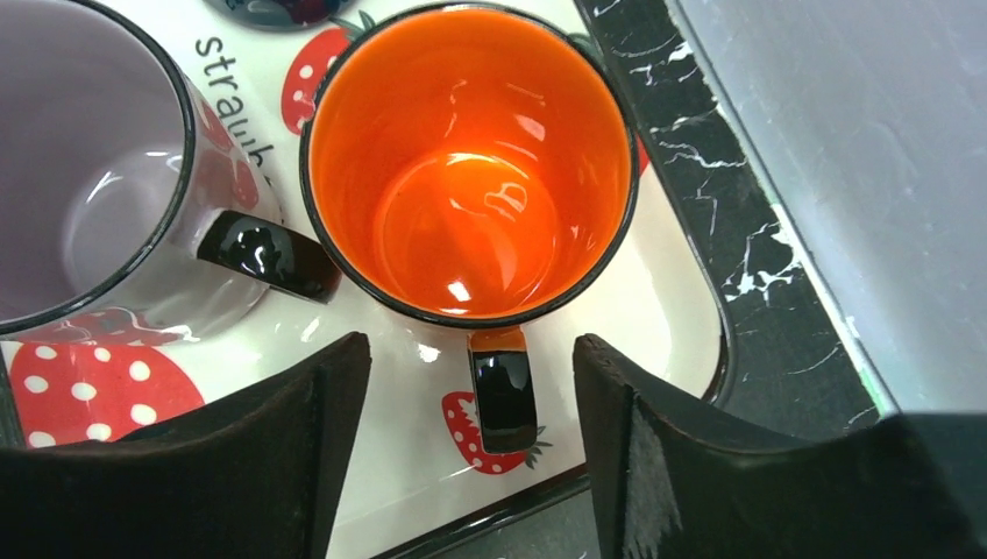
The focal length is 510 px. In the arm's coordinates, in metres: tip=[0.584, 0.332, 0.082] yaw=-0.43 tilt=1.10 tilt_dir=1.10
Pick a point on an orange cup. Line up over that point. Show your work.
Orange cup: at (470, 154)
Where the gripper would land: (467, 344)
Gap right in the image ≈ 0.003 m
Gap up in the image ≈ 0.082 m
Image right, in the arm's axes = (cos(yaw), sin(yaw)) = (cos(-0.43), sin(-0.43)) = (0.909, -0.417)
Image up, in the arm's axes = (-sin(yaw), cos(yaw)) = (0.417, 0.909)
Move = gap right × image right + gap up × image up = 0.003 × (0.909, -0.417) + 0.082 × (0.417, 0.909) = (0.037, 0.073) m
Target = tip + move = (0.584, 0.332) + (0.037, 0.073) = (0.621, 0.405) m
Distance to move = √(0.037² + 0.073²) = 0.082 m
Already lined up (within 0.02 m)? 0.082 ≥ 0.02, so no
